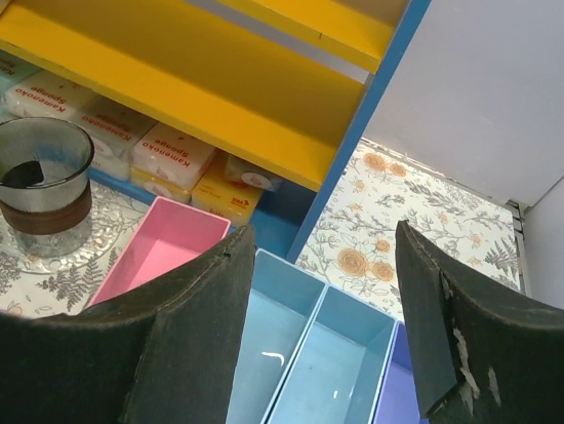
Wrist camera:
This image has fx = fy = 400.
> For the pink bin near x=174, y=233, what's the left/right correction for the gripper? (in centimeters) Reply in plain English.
Maybe 15.7 cm to the left.
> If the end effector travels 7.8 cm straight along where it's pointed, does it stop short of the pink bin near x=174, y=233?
yes
